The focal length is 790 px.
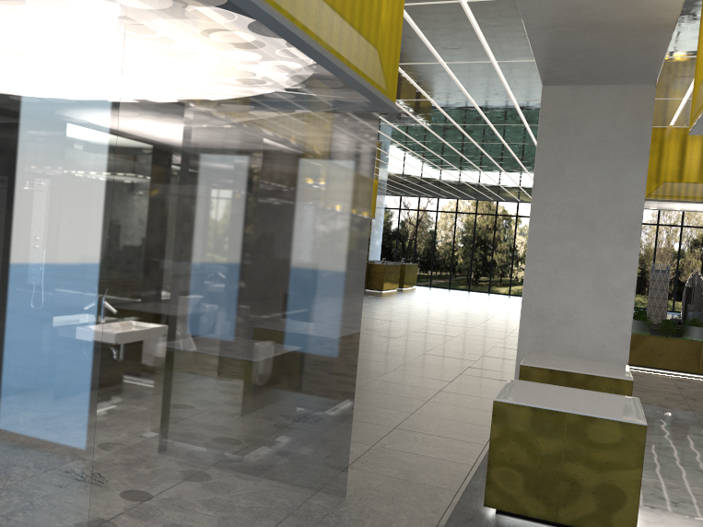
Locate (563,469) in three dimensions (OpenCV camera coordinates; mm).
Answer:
(1894, 1910, 7907)

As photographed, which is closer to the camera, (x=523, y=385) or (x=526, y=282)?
(x=523, y=385)

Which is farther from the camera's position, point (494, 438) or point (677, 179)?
point (677, 179)

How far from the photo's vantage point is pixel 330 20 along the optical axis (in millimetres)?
5874

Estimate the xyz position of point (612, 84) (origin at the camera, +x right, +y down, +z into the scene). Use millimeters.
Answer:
(3989, -2827, 13543)

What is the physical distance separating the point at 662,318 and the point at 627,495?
16.5 m

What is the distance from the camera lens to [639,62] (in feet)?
39.4

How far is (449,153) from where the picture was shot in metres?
28.7

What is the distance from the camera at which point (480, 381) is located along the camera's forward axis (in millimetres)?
16485

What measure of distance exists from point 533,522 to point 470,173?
93.6 feet

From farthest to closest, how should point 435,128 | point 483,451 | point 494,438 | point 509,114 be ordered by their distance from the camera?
1. point 435,128
2. point 509,114
3. point 483,451
4. point 494,438

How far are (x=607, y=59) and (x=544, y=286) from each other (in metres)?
3.78

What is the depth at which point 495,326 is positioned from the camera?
29.4m

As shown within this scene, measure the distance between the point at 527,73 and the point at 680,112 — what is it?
16.7ft

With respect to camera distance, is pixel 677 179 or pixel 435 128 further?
pixel 435 128

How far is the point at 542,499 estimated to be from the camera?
26.1 feet

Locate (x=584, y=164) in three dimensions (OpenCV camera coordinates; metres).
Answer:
(3.62, -1.59, 13.71)

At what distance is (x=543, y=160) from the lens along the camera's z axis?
1387 centimetres

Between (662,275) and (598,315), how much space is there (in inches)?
421

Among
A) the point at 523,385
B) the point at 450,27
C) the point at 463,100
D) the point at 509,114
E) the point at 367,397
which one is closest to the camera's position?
the point at 523,385

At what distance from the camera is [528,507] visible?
7.99 meters

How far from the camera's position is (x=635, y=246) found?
13526mm

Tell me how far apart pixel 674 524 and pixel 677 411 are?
742cm
